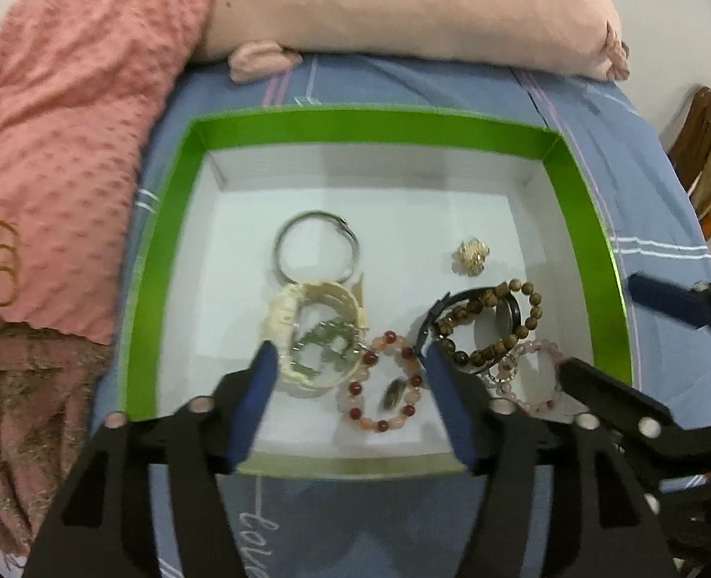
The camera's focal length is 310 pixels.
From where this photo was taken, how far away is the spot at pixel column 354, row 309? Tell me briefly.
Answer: About 18.1 centimeters.
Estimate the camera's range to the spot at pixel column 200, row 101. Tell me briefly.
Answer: Depth: 27.1 centimeters.
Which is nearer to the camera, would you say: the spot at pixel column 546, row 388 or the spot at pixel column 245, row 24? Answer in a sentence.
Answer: The spot at pixel column 546, row 388 sits closer.
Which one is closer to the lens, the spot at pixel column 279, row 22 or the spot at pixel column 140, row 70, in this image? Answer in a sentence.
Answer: I'd say the spot at pixel column 140, row 70.
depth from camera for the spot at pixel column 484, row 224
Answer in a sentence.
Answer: The spot at pixel column 484, row 224 sits about 22.3 centimeters away.
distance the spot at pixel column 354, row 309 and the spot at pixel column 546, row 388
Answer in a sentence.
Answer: They're about 14.8 centimeters apart.
